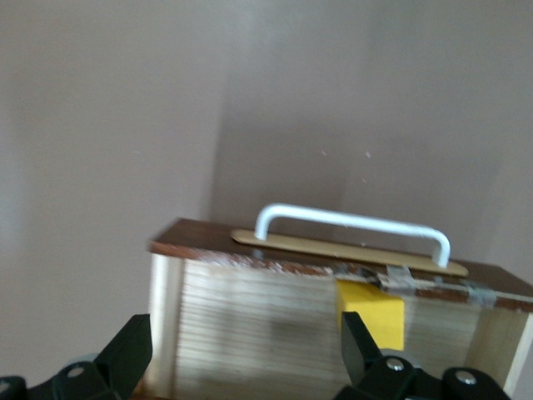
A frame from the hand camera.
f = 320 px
- Own-frame vertical TCP shift toward the white handle: Up.
- fingertip distance (the yellow block): 14 cm.
- left or right from the fingertips to the white handle: Right.
